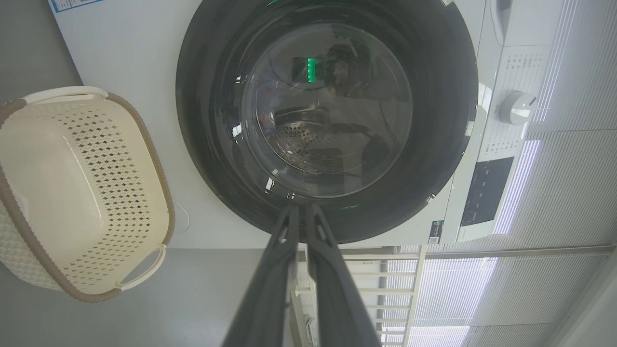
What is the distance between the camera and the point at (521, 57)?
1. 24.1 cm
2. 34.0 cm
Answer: 2.
